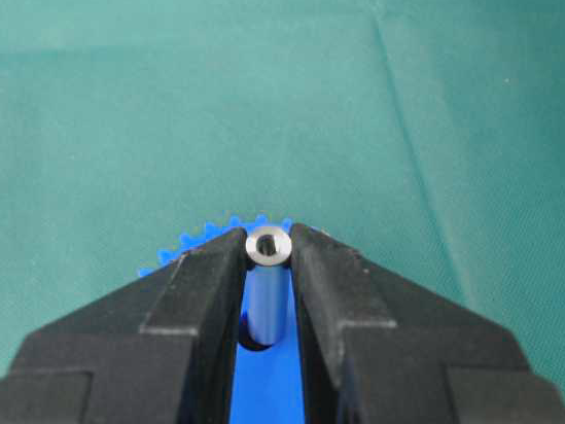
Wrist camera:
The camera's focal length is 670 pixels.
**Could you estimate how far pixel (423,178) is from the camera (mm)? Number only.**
249

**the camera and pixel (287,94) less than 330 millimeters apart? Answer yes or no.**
yes

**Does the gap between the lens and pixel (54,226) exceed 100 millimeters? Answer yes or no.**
yes

